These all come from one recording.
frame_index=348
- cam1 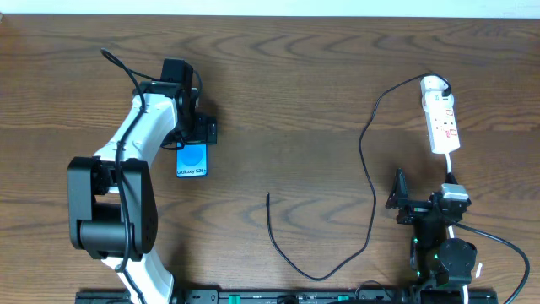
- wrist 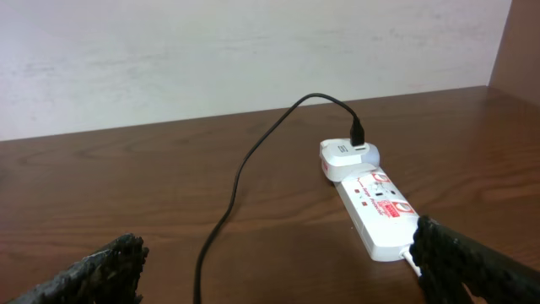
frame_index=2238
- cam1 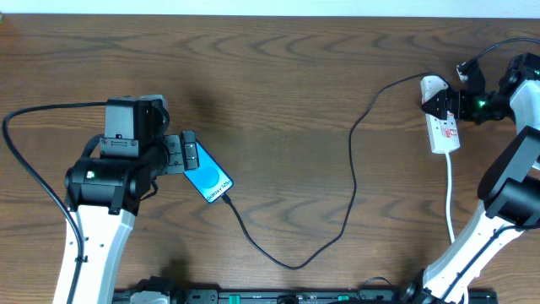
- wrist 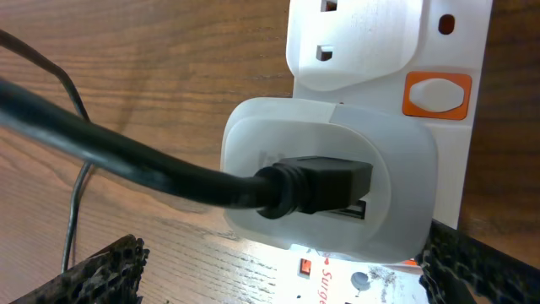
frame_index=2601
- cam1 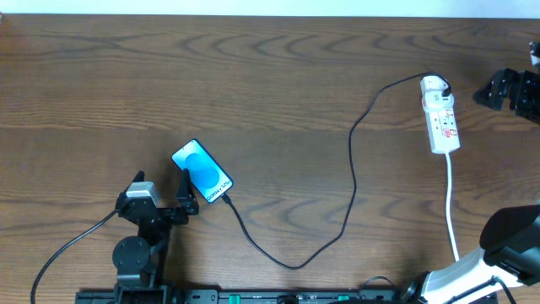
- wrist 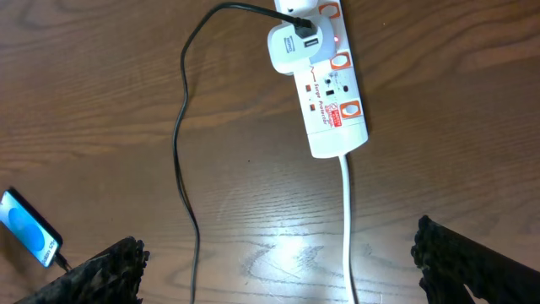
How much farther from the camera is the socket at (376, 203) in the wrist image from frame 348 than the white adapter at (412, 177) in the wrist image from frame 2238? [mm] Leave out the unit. 232
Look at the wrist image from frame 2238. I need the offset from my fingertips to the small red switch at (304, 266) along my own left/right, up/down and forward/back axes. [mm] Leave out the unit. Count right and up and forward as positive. 16, -22, 14
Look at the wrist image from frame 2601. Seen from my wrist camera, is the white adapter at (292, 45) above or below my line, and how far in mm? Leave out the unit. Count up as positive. 54
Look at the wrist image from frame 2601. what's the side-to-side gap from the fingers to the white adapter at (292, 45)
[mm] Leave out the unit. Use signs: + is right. 24
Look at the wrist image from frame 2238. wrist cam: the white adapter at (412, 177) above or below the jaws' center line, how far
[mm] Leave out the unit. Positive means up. 36
